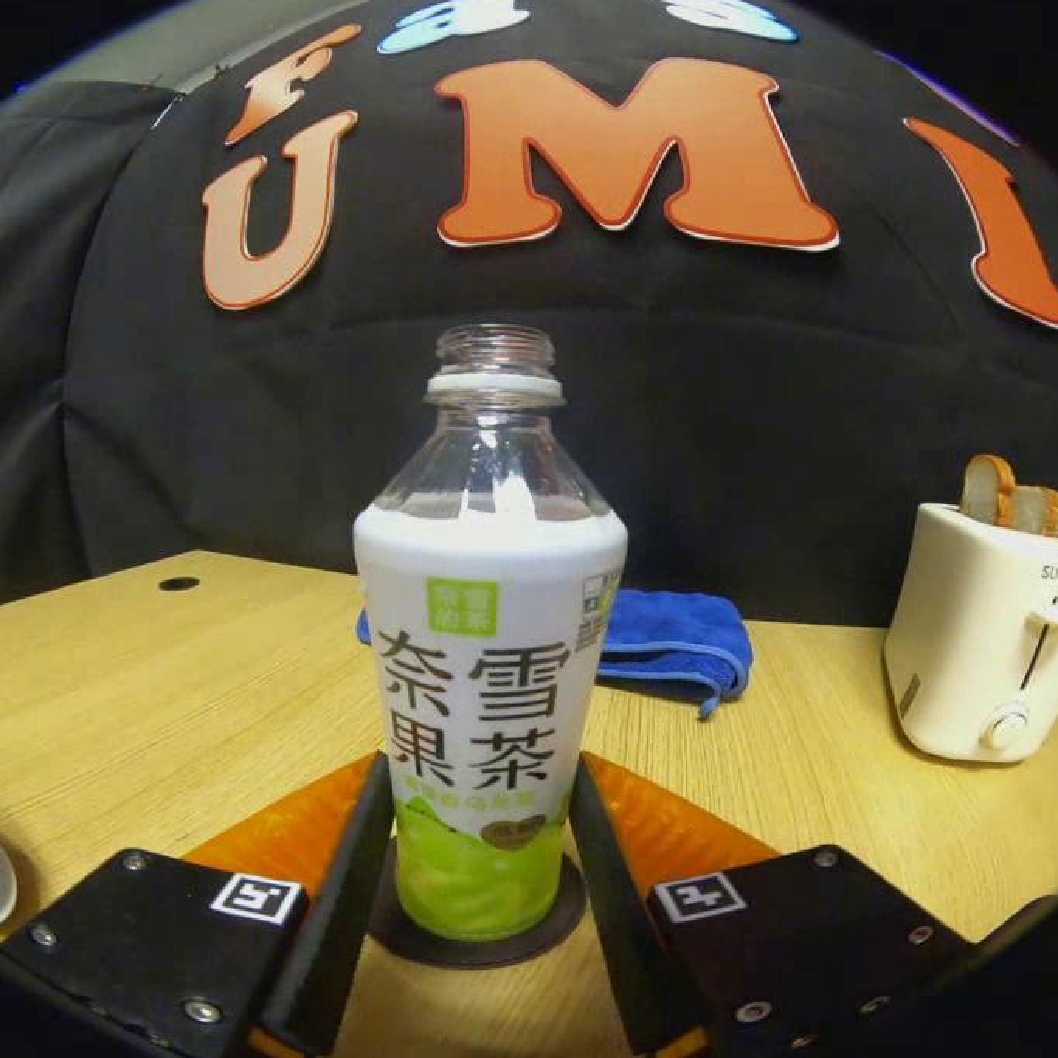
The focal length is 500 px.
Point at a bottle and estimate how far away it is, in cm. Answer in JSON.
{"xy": [489, 534], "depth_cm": 8.2}
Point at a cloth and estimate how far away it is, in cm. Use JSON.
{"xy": [675, 639], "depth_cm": 31.1}
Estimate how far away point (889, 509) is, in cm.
30.7
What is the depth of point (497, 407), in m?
0.090
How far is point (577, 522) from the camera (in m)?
0.088
